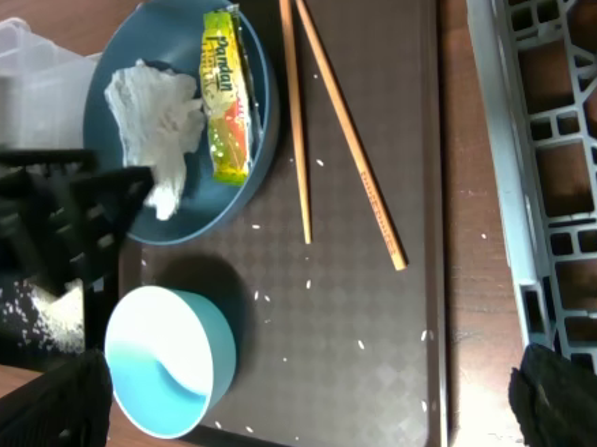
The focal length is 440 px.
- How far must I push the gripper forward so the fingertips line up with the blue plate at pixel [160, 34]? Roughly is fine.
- approximately 0.34 m
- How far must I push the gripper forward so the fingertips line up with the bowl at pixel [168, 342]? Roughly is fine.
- approximately 0.25 m
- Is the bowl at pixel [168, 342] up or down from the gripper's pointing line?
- down
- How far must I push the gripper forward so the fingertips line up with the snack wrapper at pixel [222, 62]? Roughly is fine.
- approximately 0.28 m
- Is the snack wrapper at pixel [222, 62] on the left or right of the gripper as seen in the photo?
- left
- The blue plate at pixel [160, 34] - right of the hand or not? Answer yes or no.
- no
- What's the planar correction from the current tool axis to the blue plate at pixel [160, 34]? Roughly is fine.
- left by 0.13 m, then up by 0.06 m
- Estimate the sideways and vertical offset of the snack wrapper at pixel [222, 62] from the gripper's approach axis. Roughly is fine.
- left by 0.06 m, then up by 0.04 m
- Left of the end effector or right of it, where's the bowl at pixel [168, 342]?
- left
